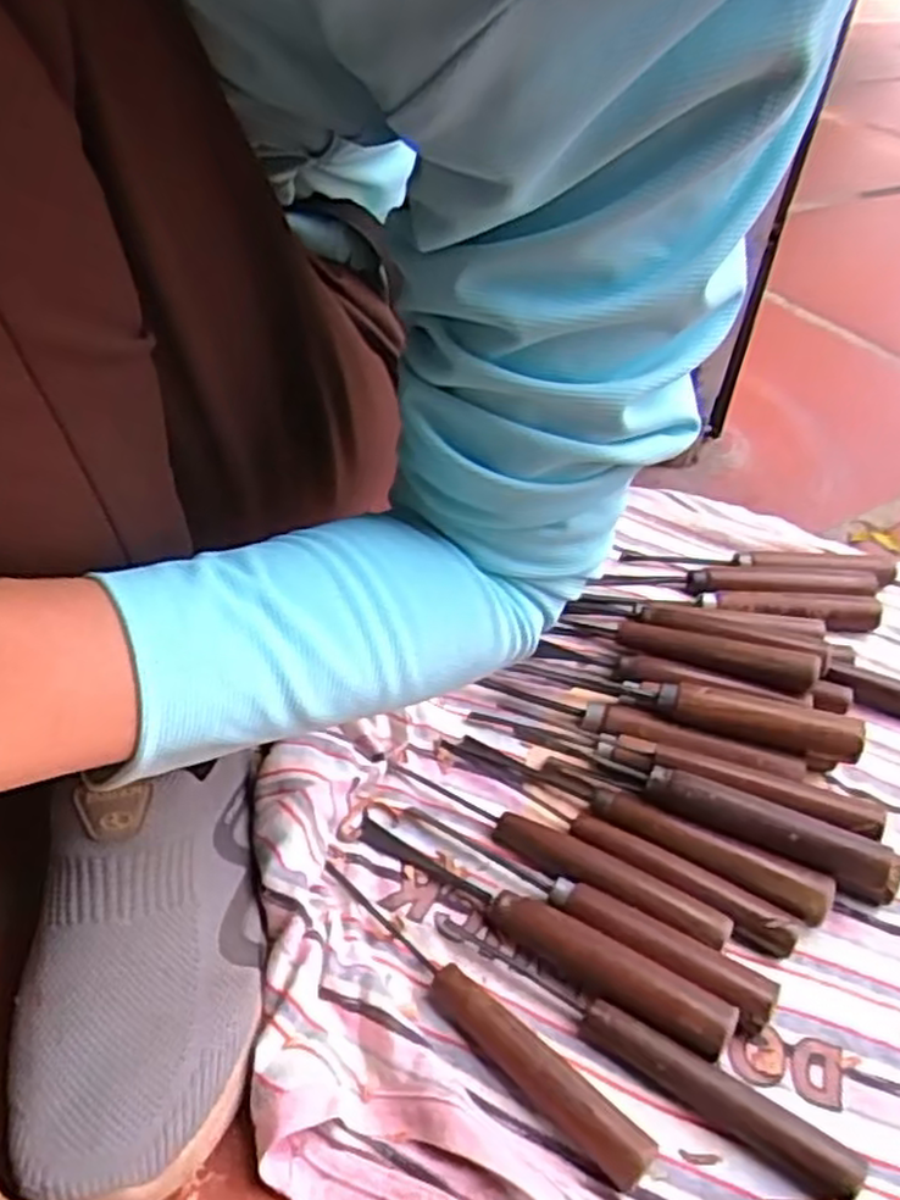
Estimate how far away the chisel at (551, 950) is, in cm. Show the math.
Opposite edges: (360, 838), (730, 1039)
Physical span ≈ 17.8 cm
Span in pixels = √((730 - 360)² + (1039 - 838)²) = 421 px
Focal length ≈ 890 px
Distance = focal length · physical span / span in pixels = 890 · 17.8 / 421 = 37.6 cm
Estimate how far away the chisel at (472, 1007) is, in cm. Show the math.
Opposite edges: (328, 873), (650, 1168)
Physical span ≈ 17.4 cm
Span in pixels = √((650 - 328)² + (1168 - 873)²) = 437 px
Distance = focal length · physical span / span in pixels = 890 · 17.4 / 437 = 35.4 cm
